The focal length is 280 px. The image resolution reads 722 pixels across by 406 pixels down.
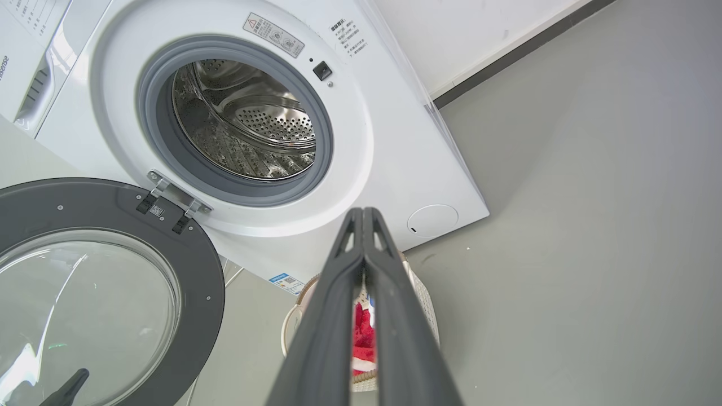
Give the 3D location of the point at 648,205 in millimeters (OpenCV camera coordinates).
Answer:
(510, 10, 468)

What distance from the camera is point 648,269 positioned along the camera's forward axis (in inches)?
16.44

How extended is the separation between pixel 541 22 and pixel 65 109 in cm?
122.5

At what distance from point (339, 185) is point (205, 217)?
326 millimetres

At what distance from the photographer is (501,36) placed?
89.3 cm

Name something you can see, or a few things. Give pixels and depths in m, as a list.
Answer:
- door (113, 209): 0.493 m

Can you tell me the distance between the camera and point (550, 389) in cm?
40.8

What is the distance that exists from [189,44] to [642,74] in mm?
947

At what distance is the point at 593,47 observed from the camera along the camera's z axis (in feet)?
2.523

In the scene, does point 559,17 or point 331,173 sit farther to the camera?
point 559,17

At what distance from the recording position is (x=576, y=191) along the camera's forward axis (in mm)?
564

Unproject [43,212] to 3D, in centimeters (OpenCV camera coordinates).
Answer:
(-50.9, 2.0, 42.9)

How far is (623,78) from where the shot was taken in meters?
0.650

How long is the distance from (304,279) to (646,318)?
71.1 cm

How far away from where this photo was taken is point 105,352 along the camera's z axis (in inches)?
18.06

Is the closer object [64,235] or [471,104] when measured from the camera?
[64,235]

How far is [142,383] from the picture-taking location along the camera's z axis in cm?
48.7

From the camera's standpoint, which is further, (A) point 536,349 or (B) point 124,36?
(A) point 536,349
